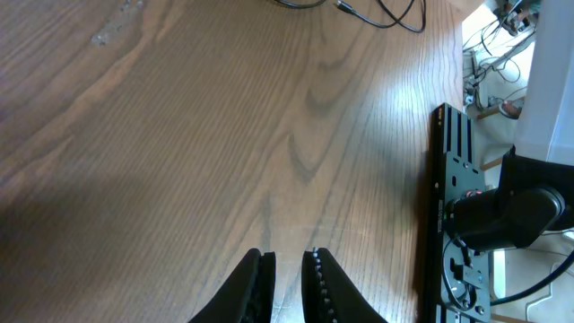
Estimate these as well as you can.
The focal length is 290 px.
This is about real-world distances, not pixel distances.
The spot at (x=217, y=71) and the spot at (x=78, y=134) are 15.6 cm apart.
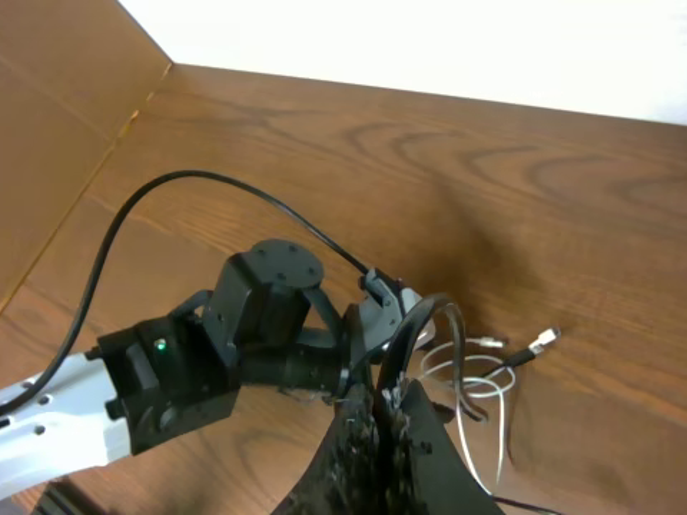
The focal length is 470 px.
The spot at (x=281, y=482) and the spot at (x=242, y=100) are 65.5 cm apart.
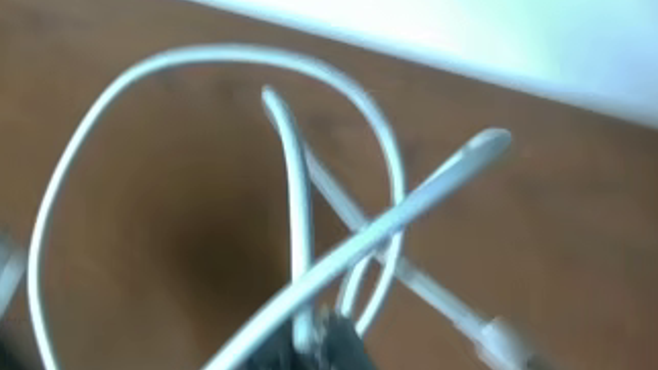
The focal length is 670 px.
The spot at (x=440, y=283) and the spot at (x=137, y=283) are 26.1 cm apart.
